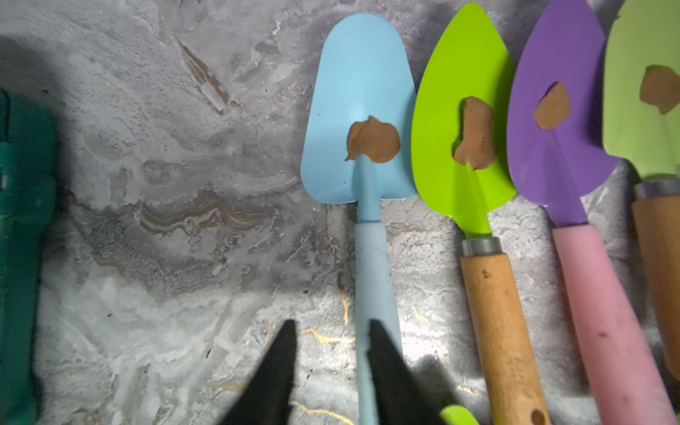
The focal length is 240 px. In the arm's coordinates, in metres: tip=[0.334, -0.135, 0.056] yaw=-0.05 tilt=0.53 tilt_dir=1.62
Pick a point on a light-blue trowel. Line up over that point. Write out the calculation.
Light-blue trowel: at (358, 92)
Going straight down, the gripper lands at: (339, 297)
Error right in the picture ~ 0.012 m
Error up in the picture ~ 0.109 m
Picture right, in the arm's axes = (cos(yaw), sin(yaw)) = (cos(-0.05), sin(-0.05)) = (0.999, -0.050)
Picture up, in the arm's axes = (-sin(yaw), cos(yaw)) = (0.050, 0.999)
Move = error right * picture right + error up * picture up = 0.012 * (0.999, -0.050) + 0.109 * (0.050, 0.999) = (0.017, 0.108) m
Goal = tip + move = (0.334, -0.135) + (0.017, 0.108) = (0.351, -0.027) m
Distance to move = sqrt(0.017**2 + 0.108**2) = 0.109 m
Lined up before moving (within 0.02 m)? 0.109 >= 0.02, so no
